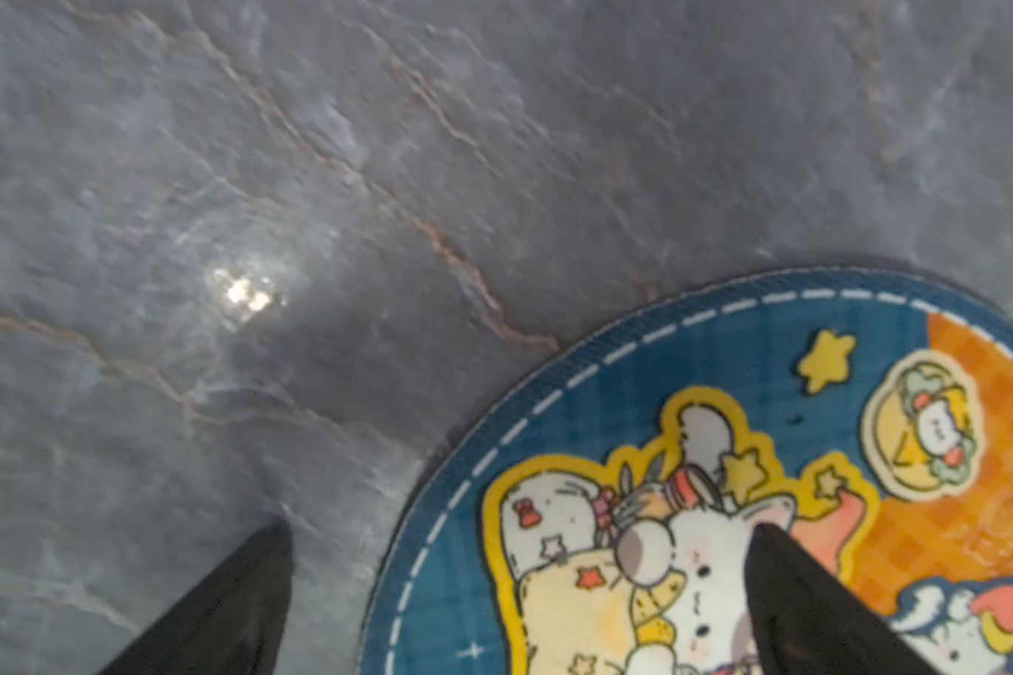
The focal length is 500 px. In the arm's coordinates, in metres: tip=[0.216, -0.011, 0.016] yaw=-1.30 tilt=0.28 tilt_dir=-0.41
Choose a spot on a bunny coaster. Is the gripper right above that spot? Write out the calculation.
Bunny coaster: pixel (843, 407)
Going straight down, the gripper lands at: (495, 531)
Error right in the picture: about 0.073 m
Error up in the picture: about 0.021 m
Picture right, in the arm's axes = (cos(yaw), sin(yaw)) = (cos(-1.30), sin(-1.30)) = (0.267, -0.964)
Picture up, in the arm's axes = (-sin(yaw), cos(yaw)) = (0.964, 0.267)
Move = error right * picture right + error up * picture up = 0.073 * (0.267, -0.964) + 0.021 * (0.964, 0.267) = (0.040, -0.065) m
Target = tip + move = (0.216, -0.011) + (0.040, -0.065) = (0.256, -0.076) m
Distance to move = sqrt(0.040^2 + (-0.065)^2) = 0.076 m
Lined up (within 0.02 m)? 0.076 >= 0.02, so no
